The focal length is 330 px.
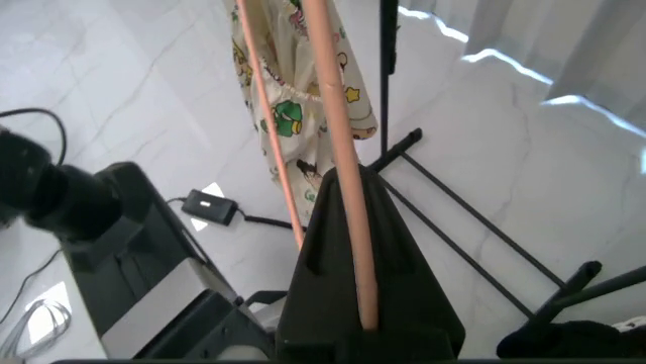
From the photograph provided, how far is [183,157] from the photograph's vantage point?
1434 mm

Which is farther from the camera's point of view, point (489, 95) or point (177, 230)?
point (489, 95)

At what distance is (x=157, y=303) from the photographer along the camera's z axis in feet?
1.252

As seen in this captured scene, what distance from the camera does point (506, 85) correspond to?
137.6 cm

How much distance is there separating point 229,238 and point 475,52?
1.346m

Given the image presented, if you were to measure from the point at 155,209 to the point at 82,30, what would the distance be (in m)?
2.335

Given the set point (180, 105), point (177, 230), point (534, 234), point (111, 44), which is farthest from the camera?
point (111, 44)

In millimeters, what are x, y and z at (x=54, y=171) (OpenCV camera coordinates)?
(-310, -13, 373)

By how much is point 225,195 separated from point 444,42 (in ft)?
4.050

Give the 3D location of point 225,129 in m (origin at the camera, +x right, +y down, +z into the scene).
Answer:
(-0.433, -0.240, 1.481)

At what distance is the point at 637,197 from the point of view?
1.076 metres

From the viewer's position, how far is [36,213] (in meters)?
0.363

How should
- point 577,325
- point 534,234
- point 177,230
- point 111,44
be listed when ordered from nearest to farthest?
point 177,230 < point 577,325 < point 534,234 < point 111,44

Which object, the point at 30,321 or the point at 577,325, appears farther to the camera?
the point at 30,321

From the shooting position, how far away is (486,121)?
4.303 feet

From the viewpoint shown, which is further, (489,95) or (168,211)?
(489,95)

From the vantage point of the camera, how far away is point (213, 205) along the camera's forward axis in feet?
4.089

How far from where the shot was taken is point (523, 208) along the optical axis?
1.120 m

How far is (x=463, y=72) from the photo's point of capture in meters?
1.449

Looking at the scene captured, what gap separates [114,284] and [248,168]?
0.973 metres

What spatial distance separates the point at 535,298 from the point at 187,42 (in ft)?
6.585

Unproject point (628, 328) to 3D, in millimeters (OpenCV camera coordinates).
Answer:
(532, 252, 558)

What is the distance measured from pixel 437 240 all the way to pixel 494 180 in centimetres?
31.9
